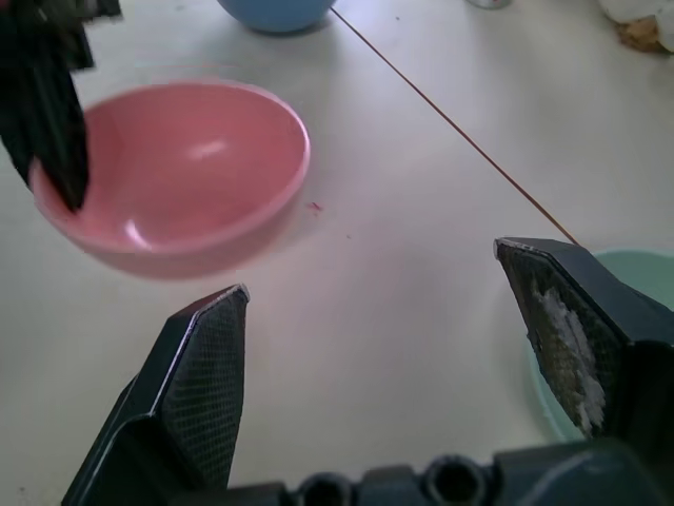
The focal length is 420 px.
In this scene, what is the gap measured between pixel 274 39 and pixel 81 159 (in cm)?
22.8

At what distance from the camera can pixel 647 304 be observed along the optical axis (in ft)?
0.205

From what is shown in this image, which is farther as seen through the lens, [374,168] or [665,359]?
[374,168]

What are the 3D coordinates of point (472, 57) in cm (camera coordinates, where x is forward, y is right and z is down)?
(37.2, 12.7, -17.6)

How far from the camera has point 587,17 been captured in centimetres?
41.0

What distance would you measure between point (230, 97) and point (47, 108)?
88 mm

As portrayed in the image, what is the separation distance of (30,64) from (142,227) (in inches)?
3.46

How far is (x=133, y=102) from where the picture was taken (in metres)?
0.213

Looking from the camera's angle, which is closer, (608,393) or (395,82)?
(608,393)

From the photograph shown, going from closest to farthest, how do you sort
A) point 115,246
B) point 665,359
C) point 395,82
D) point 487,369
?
1. point 665,359
2. point 115,246
3. point 487,369
4. point 395,82

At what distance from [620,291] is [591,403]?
0.019 m

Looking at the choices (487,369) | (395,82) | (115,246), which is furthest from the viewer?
(395,82)

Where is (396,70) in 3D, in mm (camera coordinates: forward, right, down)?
(356, 56, -157)

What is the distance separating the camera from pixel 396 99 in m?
0.338

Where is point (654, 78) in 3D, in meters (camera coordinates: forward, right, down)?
(0.375, 0.295, -0.159)

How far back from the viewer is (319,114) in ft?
1.050

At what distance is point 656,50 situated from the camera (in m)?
0.386

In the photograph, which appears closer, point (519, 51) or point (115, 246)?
point (115, 246)

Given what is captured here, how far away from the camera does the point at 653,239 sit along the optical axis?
29.5 cm

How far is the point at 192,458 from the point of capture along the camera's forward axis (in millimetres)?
65

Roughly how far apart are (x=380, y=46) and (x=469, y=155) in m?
0.135

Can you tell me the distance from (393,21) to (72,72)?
299mm

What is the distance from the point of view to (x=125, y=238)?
0.713 ft
